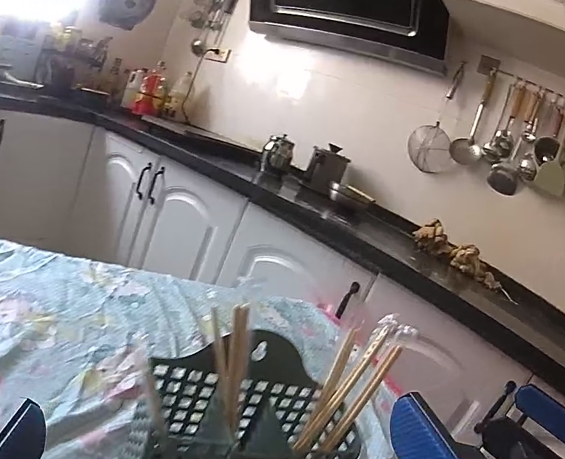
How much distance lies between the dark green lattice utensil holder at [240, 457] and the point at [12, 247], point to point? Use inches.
21.1 inches.
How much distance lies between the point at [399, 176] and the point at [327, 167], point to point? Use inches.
10.0 inches.
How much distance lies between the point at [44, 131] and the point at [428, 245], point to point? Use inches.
53.0 inches.
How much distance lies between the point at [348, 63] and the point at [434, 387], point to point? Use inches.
48.4 inches.
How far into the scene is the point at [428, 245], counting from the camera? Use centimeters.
119.0 centimeters.
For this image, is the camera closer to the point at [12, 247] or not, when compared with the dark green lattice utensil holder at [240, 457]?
No.
